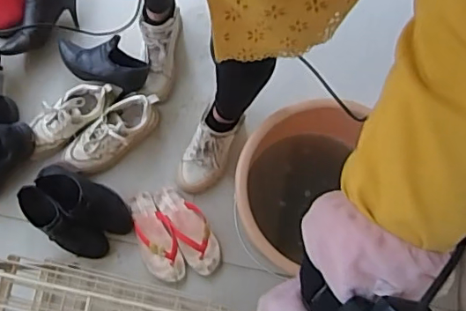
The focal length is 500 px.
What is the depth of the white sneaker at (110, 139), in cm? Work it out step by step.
Opposite edges: (73, 169), (154, 97)
Actual size across the view ≈ 26.6 cm
Size in the image = √((154 - 73)² + (169 - 97)²) = 108 px
Distance = focal length × actual size / size in the image = 500 × 26.6 / 108 = 123.1 cm
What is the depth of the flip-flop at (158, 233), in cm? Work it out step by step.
Opposite edges: (139, 194), (172, 284)
Actual size across the view ≈ 22.9 cm
Size in the image = √((172 - 139)² + (284 - 194)²) = 96 px
Distance = focal length × actual size / size in the image = 500 × 22.9 / 96 = 119.3 cm
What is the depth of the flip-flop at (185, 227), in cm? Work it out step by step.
Opposite edges: (166, 188), (212, 275)
Actual size across the view ≈ 23.4 cm
Size in the image = √((212 - 166)² + (275 - 188)²) = 98 px
Distance = focal length × actual size / size in the image = 500 × 23.4 / 98 = 119.4 cm
